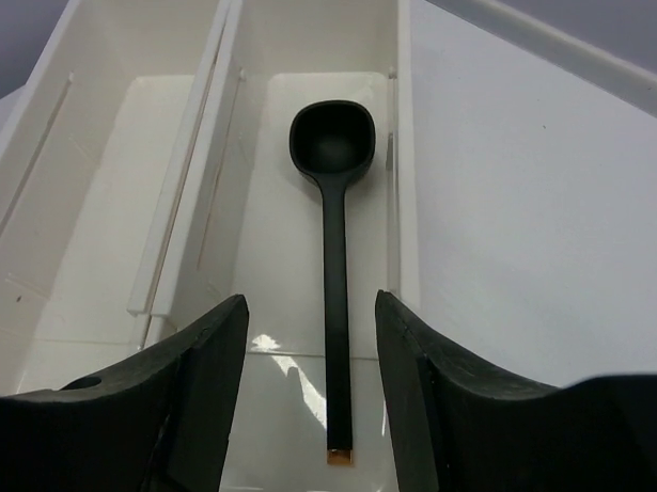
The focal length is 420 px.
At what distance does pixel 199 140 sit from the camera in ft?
0.61

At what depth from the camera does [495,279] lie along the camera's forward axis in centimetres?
21.1

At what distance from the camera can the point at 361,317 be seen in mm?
200

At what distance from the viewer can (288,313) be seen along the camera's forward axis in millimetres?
203

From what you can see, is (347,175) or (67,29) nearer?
(347,175)

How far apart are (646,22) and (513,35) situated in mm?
79

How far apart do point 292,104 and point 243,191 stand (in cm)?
7.4

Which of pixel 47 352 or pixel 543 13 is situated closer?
pixel 47 352

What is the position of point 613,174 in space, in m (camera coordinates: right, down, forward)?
(0.159, -0.040, 0.234)

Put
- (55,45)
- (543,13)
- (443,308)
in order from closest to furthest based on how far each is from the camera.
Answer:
(443,308) → (55,45) → (543,13)

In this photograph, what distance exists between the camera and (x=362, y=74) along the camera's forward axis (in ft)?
0.91

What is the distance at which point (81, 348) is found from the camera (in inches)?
8.13

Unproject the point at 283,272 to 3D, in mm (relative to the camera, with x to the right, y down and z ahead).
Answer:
(-23, 14, 214)

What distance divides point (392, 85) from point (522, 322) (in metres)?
0.14

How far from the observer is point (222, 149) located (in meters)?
0.20

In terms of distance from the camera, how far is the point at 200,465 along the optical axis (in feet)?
0.30

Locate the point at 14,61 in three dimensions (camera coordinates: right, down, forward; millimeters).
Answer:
(-239, -140, 316)

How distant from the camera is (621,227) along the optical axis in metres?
0.22

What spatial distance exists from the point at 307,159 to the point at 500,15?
21.6 centimetres

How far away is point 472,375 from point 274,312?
0.453ft

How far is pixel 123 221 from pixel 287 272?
4.08 inches

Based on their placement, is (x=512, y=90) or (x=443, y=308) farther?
(x=512, y=90)

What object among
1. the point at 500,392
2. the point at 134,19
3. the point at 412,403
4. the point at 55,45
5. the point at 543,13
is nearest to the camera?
the point at 500,392
